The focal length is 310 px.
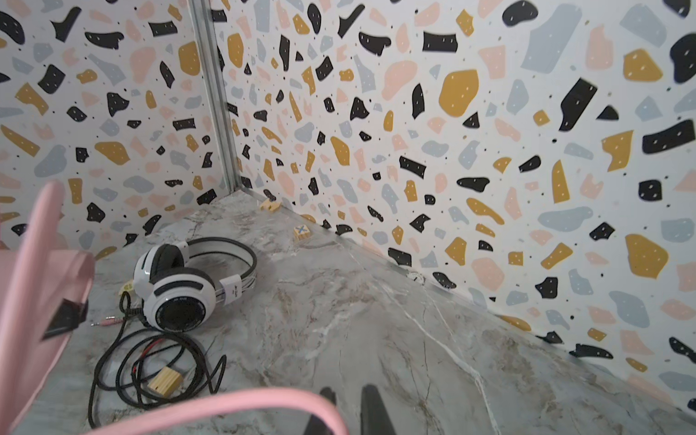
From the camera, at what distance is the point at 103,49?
588 millimetres

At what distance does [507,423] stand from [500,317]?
199 mm

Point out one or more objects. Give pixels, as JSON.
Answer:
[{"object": "pink cable", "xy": [182, 410]}]

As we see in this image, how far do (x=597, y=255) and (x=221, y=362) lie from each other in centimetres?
55.4

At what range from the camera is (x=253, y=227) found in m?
0.724

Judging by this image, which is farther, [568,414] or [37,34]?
[37,34]

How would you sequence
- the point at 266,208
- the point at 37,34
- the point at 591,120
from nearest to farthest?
the point at 591,120, the point at 37,34, the point at 266,208

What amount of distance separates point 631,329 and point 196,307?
2.118 feet

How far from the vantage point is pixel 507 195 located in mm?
479

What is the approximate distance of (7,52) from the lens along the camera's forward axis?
49.7cm

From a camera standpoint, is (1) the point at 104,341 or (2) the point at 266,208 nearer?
(1) the point at 104,341

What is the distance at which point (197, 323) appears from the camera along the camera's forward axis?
1.562ft

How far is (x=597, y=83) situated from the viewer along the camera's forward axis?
369mm

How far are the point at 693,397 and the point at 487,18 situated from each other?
574 mm

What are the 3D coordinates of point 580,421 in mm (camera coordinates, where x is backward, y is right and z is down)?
(-409, 314, 259)

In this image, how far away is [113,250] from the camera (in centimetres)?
70.7

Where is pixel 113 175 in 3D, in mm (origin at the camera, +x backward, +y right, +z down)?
(-664, -503, -83)

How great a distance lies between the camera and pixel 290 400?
90 millimetres
